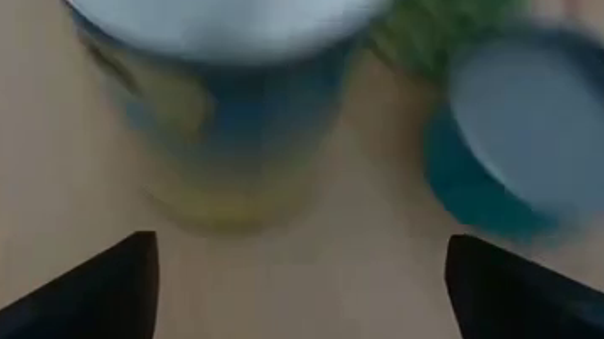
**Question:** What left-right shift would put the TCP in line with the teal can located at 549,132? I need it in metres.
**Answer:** From here, 0.074 metres right.

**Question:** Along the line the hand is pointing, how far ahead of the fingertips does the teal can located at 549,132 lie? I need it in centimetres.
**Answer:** 5.9 centimetres ahead.

